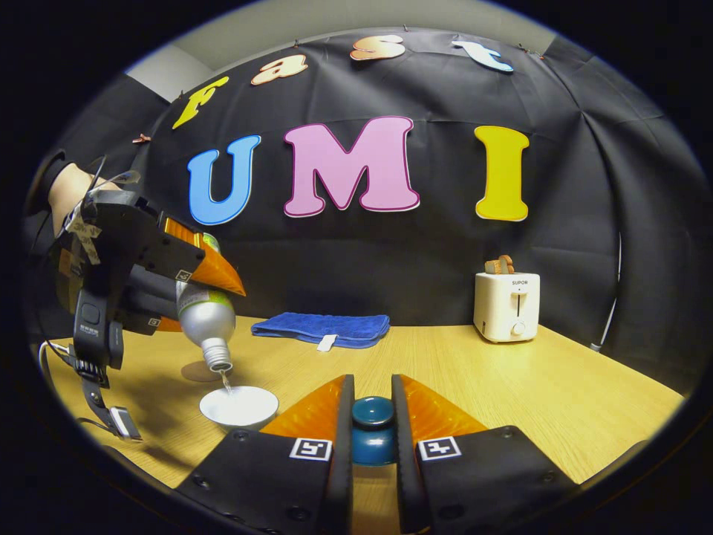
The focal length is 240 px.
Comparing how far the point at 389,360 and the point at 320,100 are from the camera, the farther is the point at 320,100.
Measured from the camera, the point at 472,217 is 57 centimetres away.
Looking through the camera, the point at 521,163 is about 48 centimetres away.
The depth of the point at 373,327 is 58 centimetres.
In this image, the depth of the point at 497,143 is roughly 48 centimetres.
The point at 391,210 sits 60 centimetres from the camera.
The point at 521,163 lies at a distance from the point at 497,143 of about 9 centimetres.
